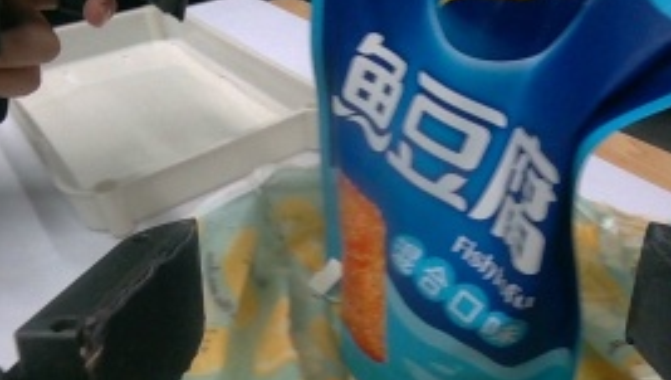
> Estimate, in the real 3D scene, the distance from the spot at x=405, y=368 to the packet at x=471, y=177.
0.089 m
> Estimate, in the real 3D scene, the distance from the spot at x=360, y=86 to the spot at x=521, y=64.
0.073 m
> What is the distance between the camera and the packet at x=471, y=177?
0.180 m
> For this image, is the spot at x=330, y=262 less than 0.75 m away from the camera? Answer yes or no.
Yes
